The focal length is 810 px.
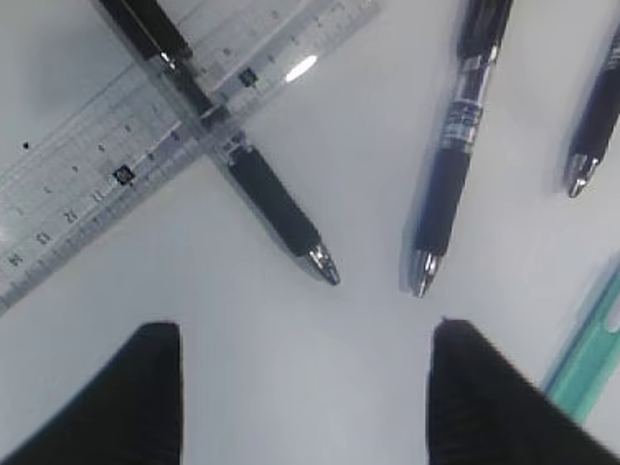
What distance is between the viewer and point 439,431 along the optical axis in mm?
114

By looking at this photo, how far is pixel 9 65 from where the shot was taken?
242 millimetres

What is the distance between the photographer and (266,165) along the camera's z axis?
10.41 inches

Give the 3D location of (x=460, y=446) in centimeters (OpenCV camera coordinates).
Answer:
(1.9, 2.6, 10.4)

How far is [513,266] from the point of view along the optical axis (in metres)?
0.31

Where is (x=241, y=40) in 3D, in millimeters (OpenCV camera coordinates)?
(-22, -62, 257)

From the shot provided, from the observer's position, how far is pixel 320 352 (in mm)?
280

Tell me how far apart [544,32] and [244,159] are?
136mm

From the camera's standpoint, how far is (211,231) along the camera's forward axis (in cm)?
26.5

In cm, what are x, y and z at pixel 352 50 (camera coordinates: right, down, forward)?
(1.5, -6.5, 28.4)

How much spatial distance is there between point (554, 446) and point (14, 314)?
19.4cm

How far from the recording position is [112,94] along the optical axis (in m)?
0.25

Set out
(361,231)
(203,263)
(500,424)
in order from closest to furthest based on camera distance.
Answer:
(500,424) → (203,263) → (361,231)

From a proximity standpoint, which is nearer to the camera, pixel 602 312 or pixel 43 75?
pixel 43 75

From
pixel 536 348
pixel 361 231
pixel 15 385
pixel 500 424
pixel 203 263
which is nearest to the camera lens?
pixel 500 424

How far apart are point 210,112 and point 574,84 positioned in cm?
15.1

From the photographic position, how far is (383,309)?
0.29 m

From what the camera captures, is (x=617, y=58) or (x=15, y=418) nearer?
(x=15, y=418)

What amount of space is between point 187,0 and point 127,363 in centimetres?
18.4

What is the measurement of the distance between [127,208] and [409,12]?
0.411 feet

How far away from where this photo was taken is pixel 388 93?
0.29 metres

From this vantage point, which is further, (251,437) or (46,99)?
(251,437)

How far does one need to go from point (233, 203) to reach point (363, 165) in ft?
0.16
